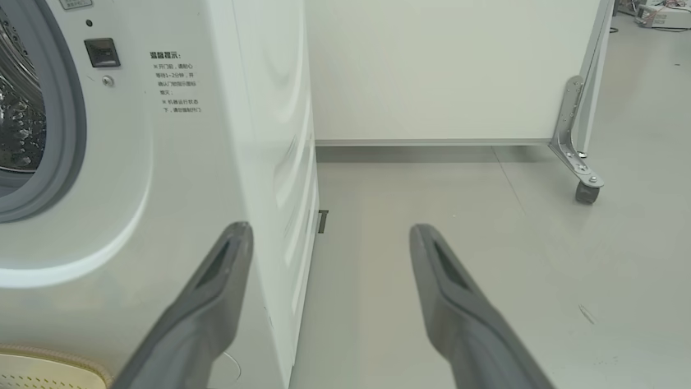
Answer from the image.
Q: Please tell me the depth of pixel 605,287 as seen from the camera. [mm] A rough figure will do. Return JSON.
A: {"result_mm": 702}
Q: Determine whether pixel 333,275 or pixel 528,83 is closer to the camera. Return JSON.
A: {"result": "pixel 333,275"}
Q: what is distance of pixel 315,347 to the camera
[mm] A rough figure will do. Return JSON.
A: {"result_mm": 600}
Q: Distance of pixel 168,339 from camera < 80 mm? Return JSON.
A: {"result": true}
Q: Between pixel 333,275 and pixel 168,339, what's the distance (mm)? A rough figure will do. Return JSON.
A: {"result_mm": 666}
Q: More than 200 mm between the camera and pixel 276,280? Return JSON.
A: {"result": true}
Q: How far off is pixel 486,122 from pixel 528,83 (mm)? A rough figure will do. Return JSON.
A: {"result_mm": 118}
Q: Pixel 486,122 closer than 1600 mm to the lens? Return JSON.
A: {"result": true}
